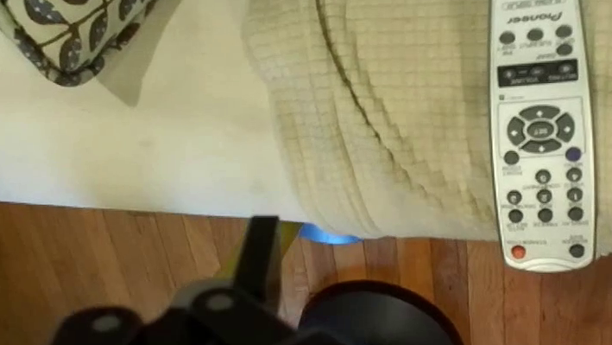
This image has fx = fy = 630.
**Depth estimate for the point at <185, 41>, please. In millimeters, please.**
368 millimeters

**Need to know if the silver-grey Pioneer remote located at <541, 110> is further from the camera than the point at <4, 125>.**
No

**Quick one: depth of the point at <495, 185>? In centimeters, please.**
31.1 centimeters

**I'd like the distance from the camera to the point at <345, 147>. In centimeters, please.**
34.6 centimeters

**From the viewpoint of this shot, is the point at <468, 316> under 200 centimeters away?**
Yes

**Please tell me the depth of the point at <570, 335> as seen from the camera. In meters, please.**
1.113 meters

